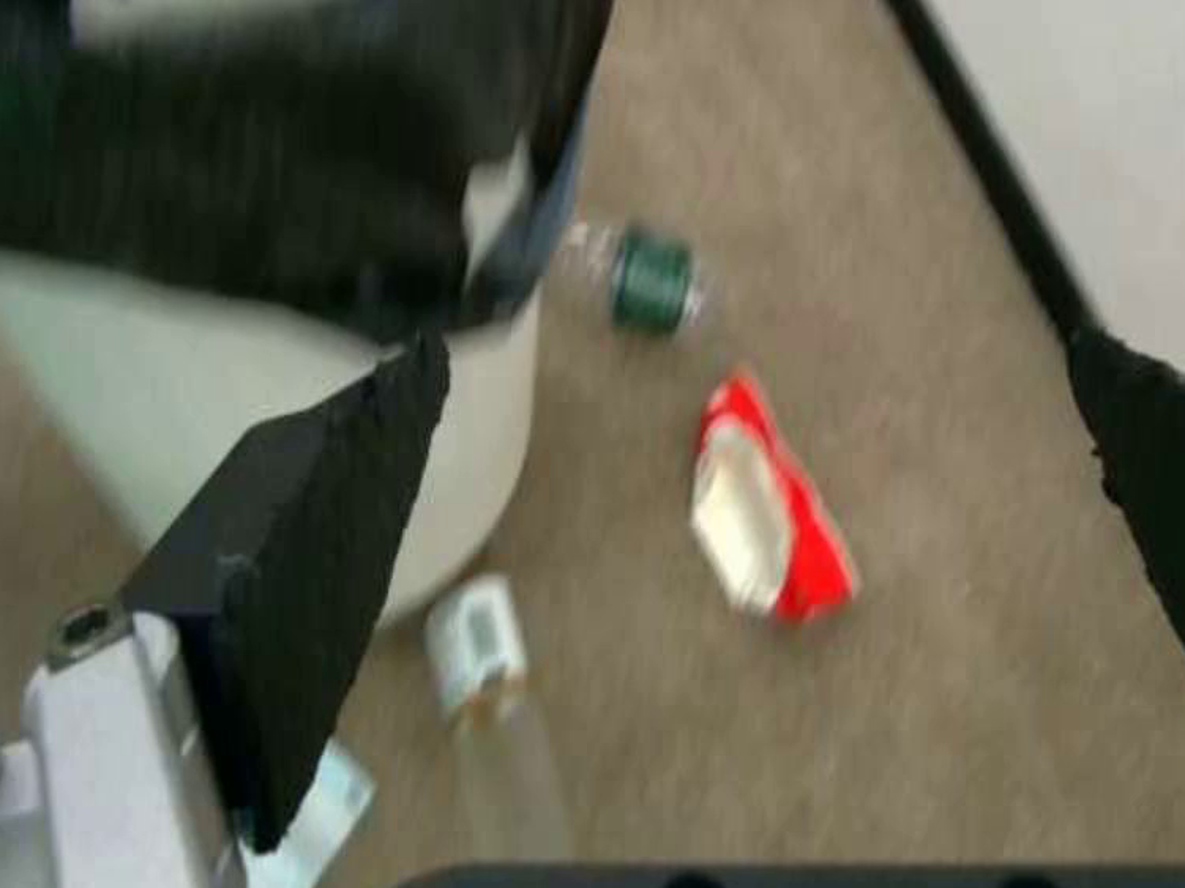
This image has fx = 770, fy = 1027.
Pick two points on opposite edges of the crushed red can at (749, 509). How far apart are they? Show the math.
Actual size ≈ 9.8 cm
Edges: (698, 535), (808, 480)
Apparent size = √((808 − 698)² + (535 − 480)²) = 123 px
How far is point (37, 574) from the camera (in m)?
0.413
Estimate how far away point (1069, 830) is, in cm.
61.4
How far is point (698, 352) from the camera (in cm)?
65.8
